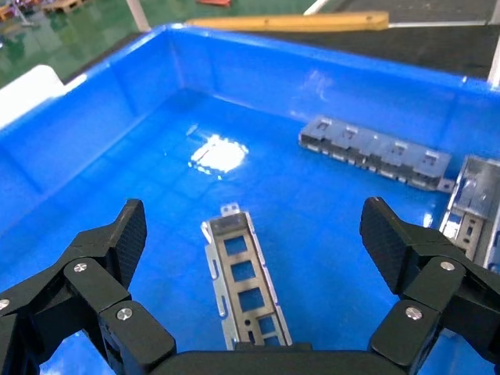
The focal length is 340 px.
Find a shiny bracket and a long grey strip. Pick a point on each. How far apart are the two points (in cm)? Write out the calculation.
Shiny bracket: at (481, 203), depth ≈ 22.2 cm
Long grey strip: at (375, 151), depth ≈ 28.1 cm
Offset in the image plane ≈ 6.2 cm
Depth offset = 28.1 − 22.2 = 5.9 cm
Straight-line distance = √(offset in the image plane² + depth offset²) = √(6.2² + 5.9²) = 8.6 cm
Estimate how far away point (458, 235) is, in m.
0.215
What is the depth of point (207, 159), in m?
0.320
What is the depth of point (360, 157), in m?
0.288
